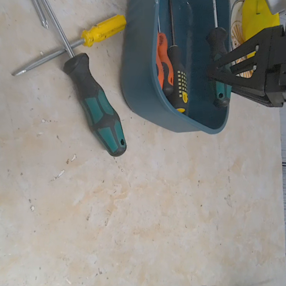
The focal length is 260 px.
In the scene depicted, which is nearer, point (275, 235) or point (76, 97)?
point (76, 97)

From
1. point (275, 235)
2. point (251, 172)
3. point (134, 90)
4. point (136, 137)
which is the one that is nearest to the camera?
point (134, 90)

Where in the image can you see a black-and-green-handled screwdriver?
(218, 43)

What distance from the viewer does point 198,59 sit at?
428 millimetres

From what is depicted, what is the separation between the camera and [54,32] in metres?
0.26

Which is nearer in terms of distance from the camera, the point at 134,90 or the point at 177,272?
the point at 134,90

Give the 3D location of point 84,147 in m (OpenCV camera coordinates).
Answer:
(-0.065, 0.005, 0.277)

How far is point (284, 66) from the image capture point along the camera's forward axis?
0.28m

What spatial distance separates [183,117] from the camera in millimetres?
303

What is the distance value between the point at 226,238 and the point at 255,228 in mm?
130

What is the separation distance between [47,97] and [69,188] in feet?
0.29

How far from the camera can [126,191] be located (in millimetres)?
317

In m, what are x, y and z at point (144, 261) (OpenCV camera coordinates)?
(0.000, 0.140, 0.328)

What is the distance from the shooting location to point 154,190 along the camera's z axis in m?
0.36

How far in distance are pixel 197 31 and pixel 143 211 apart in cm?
28.3

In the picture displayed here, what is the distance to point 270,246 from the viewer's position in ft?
2.09

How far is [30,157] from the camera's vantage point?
22.8cm
